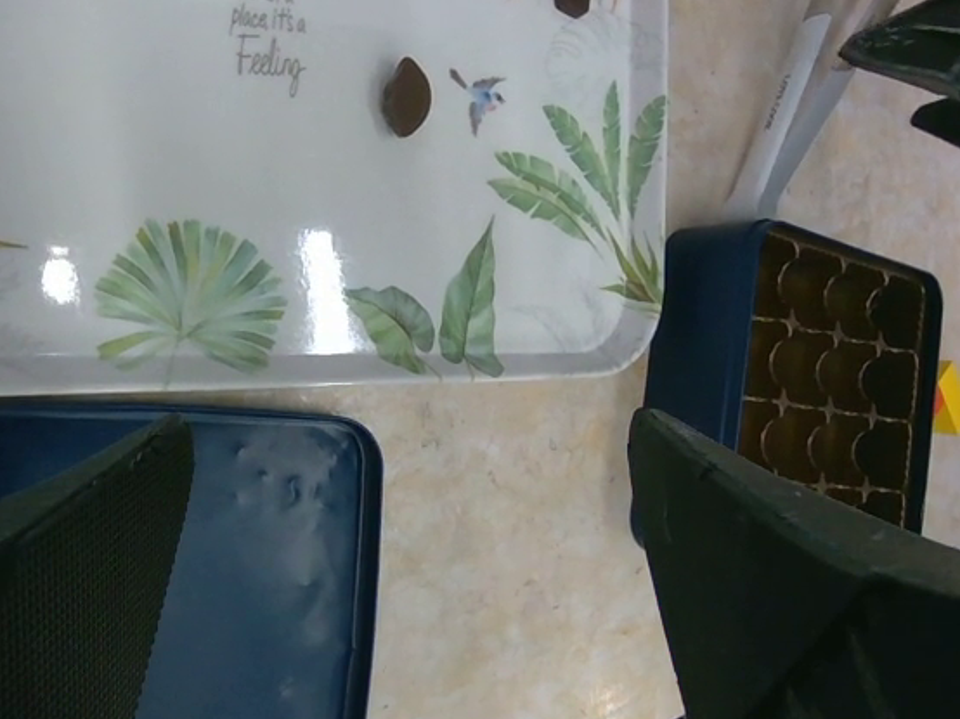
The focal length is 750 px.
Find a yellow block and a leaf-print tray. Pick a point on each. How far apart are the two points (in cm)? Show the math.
Yellow block: at (952, 402), depth ≈ 53.3 cm
Leaf-print tray: at (44, 172), depth ≈ 26.1 cm
Gap in the image plane ≈ 52.9 cm
Depth gap = 53.3 - 26.1 = 27.2 cm
Total distance = sqrt(gap in the image plane^2 + depth gap^2) = sqrt(52.9^2 + 27.2^2) = 59.5 cm
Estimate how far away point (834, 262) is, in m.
0.420
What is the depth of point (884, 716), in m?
0.069
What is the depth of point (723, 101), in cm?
44.3
